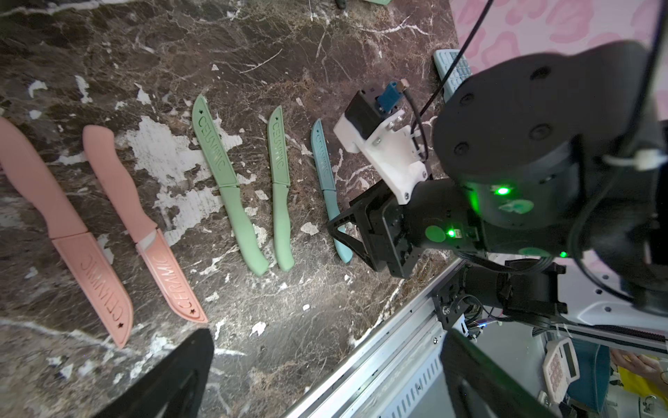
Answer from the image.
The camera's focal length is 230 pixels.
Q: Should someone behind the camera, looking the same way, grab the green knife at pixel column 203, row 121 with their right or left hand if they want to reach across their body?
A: right
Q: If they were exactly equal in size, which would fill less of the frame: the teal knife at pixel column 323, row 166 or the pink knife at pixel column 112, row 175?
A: the teal knife
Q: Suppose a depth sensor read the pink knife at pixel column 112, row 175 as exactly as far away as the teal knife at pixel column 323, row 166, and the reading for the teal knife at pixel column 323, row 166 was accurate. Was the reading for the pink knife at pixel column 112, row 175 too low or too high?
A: too high
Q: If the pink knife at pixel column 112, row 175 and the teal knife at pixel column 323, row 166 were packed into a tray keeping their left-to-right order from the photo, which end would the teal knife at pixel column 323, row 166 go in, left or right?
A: right
